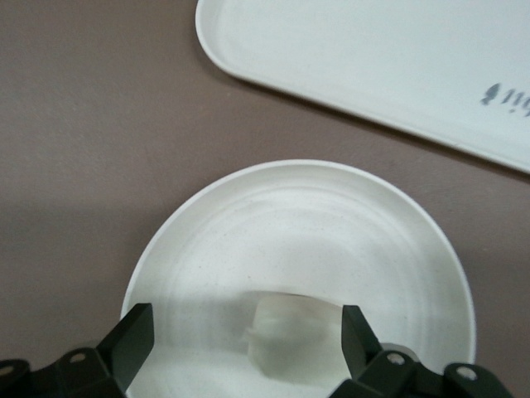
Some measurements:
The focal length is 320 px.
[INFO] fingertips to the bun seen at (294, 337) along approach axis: 2.4 cm
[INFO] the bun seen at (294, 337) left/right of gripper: right
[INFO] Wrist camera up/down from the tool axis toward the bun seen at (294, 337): down
